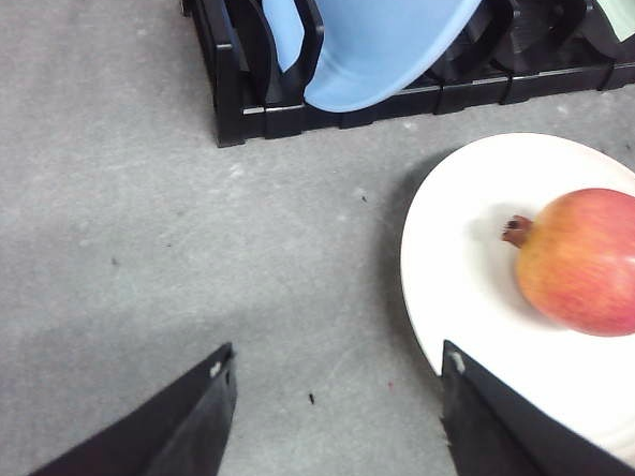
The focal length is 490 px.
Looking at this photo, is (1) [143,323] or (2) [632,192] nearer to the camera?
(1) [143,323]

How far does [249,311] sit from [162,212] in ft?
0.249

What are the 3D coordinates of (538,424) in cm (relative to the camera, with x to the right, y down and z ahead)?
(3.9, 3.3, 8.5)

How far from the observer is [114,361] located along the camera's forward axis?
244 millimetres

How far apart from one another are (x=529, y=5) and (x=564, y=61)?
0.204 feet

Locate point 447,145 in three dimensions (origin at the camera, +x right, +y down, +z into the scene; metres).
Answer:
(0.091, -0.065, 0.338)

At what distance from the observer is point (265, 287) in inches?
10.73

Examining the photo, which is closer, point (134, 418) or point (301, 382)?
point (134, 418)

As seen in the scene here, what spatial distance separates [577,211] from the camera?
238 mm

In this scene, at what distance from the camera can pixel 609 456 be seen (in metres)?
0.076

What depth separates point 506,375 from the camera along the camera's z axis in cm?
26.9

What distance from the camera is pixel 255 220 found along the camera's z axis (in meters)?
0.289

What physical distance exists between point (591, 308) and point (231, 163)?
0.213m

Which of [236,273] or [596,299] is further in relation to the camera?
[236,273]

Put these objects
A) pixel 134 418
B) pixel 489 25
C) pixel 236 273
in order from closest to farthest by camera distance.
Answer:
1. pixel 134 418
2. pixel 236 273
3. pixel 489 25

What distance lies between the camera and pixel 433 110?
34.5 centimetres

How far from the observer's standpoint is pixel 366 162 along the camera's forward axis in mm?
320

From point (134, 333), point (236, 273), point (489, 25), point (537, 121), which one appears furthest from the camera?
point (537, 121)

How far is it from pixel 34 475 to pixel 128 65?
295mm

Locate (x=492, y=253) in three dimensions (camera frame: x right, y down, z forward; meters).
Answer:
(0.110, 0.010, 0.302)

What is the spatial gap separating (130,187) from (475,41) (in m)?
0.238

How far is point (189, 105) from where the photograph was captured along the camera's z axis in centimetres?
31.4

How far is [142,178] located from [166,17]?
128mm
